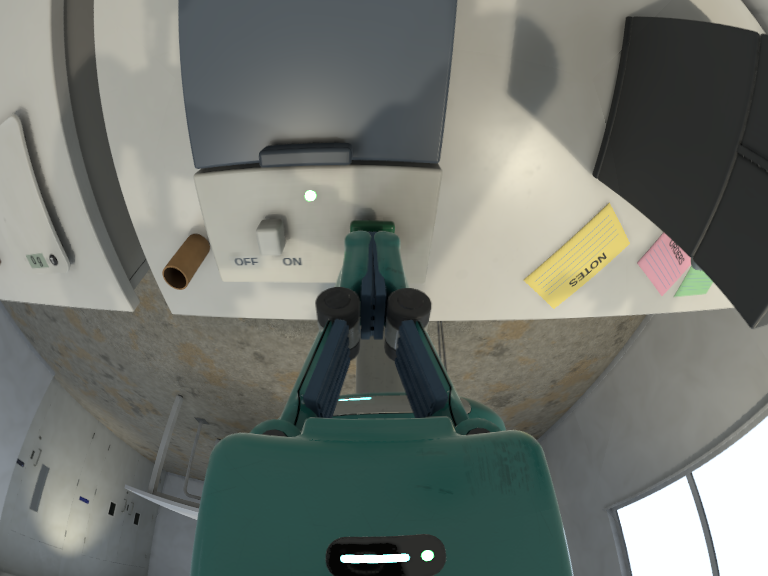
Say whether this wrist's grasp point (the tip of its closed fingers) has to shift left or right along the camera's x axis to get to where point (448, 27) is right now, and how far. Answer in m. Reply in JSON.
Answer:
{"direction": "right", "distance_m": 0.031}

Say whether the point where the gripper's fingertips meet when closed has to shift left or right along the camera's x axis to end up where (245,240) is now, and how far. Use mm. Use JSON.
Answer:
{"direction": "left", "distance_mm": 69}

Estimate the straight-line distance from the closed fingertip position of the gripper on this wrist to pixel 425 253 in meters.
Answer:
0.04

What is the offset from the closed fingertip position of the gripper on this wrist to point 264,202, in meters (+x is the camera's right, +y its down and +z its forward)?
(-0.053, -0.034, 0.004)

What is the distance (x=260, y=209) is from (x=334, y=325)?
8.4 centimetres

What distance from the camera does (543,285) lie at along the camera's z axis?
314mm

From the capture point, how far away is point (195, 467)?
3.62m

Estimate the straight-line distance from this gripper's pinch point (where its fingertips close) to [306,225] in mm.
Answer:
43

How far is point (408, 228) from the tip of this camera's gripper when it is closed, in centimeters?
3.4

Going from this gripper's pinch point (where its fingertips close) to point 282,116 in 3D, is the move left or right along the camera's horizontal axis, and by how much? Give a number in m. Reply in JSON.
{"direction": "left", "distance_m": 0.038}

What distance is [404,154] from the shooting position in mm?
129

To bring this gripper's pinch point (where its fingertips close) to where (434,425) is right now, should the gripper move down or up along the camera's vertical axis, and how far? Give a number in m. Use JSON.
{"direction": "down", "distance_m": 0.037}

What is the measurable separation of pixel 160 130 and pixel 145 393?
2934 mm

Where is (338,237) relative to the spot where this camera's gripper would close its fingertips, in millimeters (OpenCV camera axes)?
(-18, -18, 20)

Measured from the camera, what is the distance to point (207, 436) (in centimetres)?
262.4

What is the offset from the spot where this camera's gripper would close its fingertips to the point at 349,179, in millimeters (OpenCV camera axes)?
(-11, -42, -1)

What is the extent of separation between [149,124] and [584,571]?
12.249ft

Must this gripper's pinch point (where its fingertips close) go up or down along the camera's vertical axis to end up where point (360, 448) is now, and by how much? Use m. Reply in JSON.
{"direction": "down", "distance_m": 0.038}

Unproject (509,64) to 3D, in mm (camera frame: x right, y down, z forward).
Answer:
(93, -166, 174)

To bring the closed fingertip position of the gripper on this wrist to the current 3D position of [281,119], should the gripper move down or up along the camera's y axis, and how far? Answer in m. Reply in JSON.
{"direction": "up", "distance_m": 0.065}
